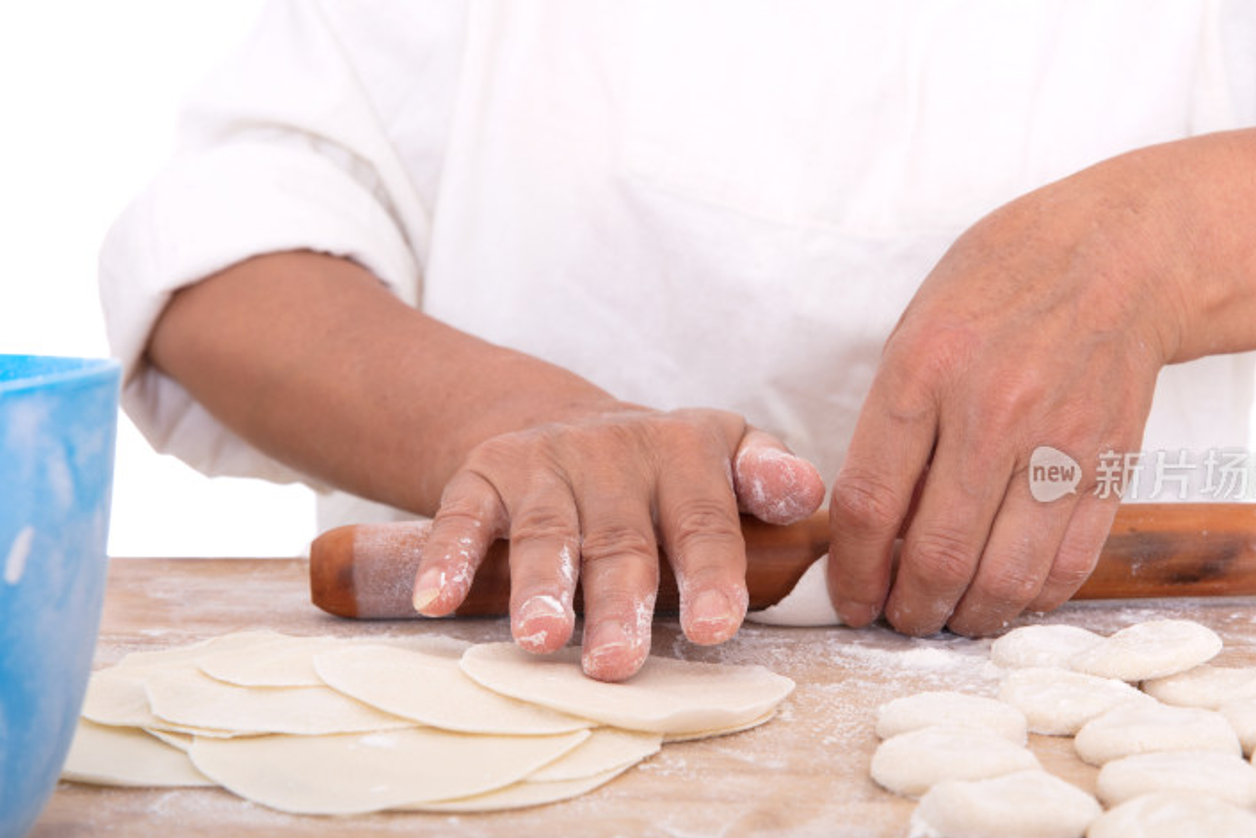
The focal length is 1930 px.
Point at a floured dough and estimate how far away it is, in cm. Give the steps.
Location: (374, 767)
Edge pixels: (203, 771), (587, 735)
Size in pixels = √((587 - 203)² + (771 - 735)²) = 386 px
Real size ≈ 9.9 cm
Distance = focal length × real size / size in pixels = 1930 × 9.9 / 386 = 49.5 cm
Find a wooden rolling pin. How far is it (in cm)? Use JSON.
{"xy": [796, 547], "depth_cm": 64.0}
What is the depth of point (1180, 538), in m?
0.661
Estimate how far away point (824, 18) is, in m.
0.785
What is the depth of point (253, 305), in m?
0.760
